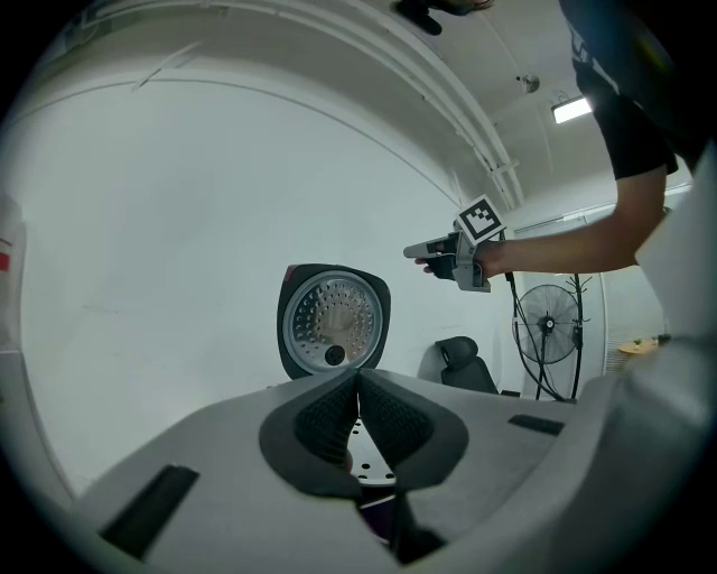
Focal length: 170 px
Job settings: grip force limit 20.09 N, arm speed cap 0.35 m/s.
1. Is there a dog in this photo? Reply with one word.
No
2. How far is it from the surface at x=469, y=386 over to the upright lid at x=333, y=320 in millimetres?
About 872 millimetres, straight-line.
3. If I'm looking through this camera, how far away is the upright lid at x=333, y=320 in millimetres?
About 357 millimetres.
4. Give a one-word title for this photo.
Gripper
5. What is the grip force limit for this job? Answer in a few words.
20.09 N
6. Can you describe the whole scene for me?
A fisheye view looks past a gripper with dark, textured fingers towards a plain white wall. An open lid with a round, dimpled metal inner face stands upright beyond the gripper. On the right, a person in a dark short-sleeved top holds out an arm with a device bearing a square black-and-white marker, with a fan and a dark chair in the background.
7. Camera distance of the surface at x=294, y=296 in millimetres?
The camera is 309 millimetres from the surface at x=294, y=296.
